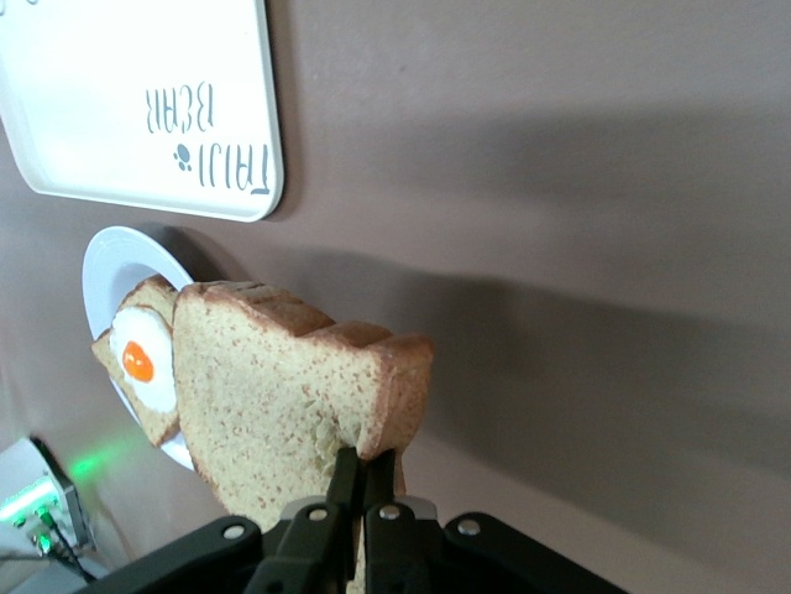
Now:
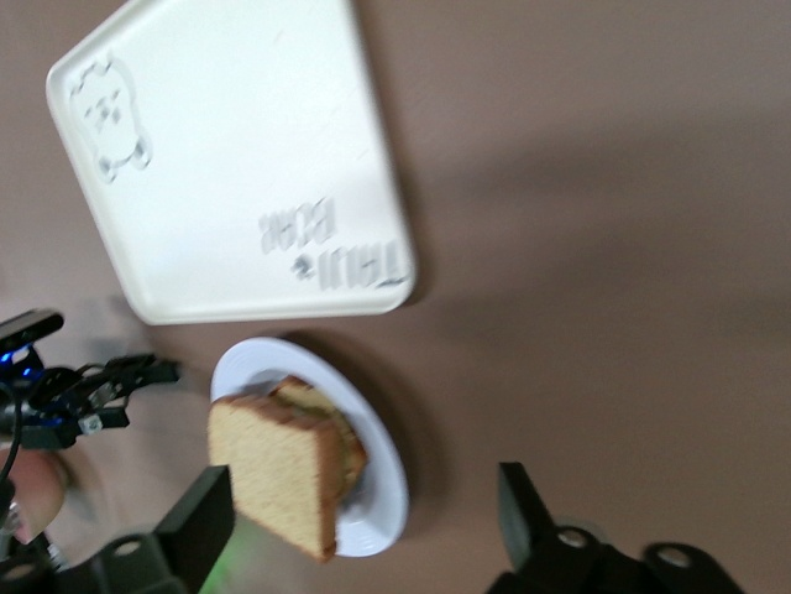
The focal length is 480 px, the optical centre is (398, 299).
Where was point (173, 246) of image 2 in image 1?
[60, 108]
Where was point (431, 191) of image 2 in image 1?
[308, 96]
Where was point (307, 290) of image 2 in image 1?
[186, 182]
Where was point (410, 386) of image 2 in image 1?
hidden
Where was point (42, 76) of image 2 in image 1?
out of view
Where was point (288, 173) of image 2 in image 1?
[173, 46]
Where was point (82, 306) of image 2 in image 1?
out of view
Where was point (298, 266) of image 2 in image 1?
[180, 154]
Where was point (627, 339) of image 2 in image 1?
[468, 302]
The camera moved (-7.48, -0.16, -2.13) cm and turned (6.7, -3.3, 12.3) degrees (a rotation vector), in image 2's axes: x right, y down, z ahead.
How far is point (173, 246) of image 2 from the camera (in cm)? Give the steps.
Same point in image 1: (60, 108)
Lens distortion: small
Corrected for the turn = (60, 108) rotated by (-6.7, 3.3, -12.3) degrees = (84, 243)
Disparity in x = 84 - 173 = -89 px
Pixels from centre = 84 - 398 = -314 px
Depth = (focal length * move right - pixels from centre * move ahead) / disparity = (480 * (-7.48) - (-314) * (-2.13)) / (-89) = (-3590.4 - 668.82) / (-89) = -4259.22 / (-89) = 47.9 cm
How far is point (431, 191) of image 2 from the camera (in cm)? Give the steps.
Same point in image 1: (308, 96)
Lens distortion: small
Corrected for the turn = (308, 96) rotated by (-6.7, 3.3, -12.3) degrees = (306, 180)
Disparity in x = 306 - 431 = -125 px
Pixels from centre = 306 - 398 = -92 px
Depth = (focal length * move right - pixels from centre * move ahead) / disparity = (480 * (-7.48) - (-92) * (-2.13)) / (-125) = (-3590.4 - 195.96) / (-125) = -3786.36 / (-125) = 30.3 cm
